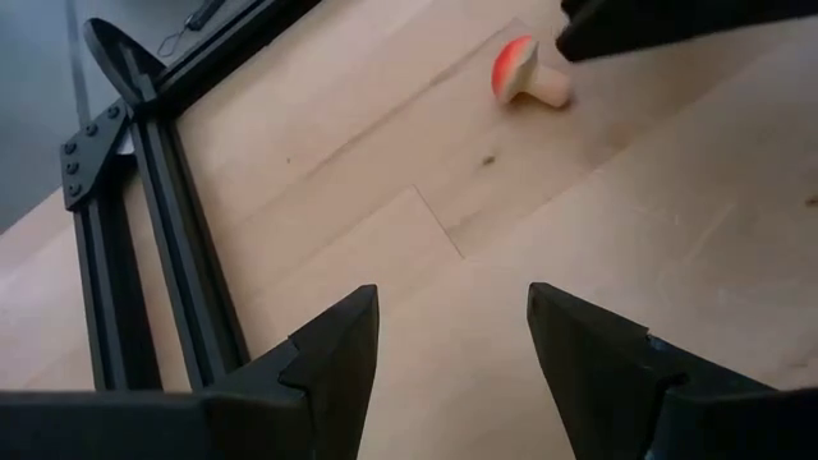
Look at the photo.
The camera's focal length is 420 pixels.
(1) The white toy mushroom seen at (520,76) is the target. How far do I shift sideways and vertically to align? Answer in a sentence.
Solution: The sideways and vertical offset from the gripper's axis to the white toy mushroom seen at (520,76) is 4 centimeters to the right and 6 centimeters up.
(2) Is the gripper going to be short of the white toy mushroom seen at (520,76) even after moving 4 centimeters in the direction it points? Return a boolean.
Solution: True
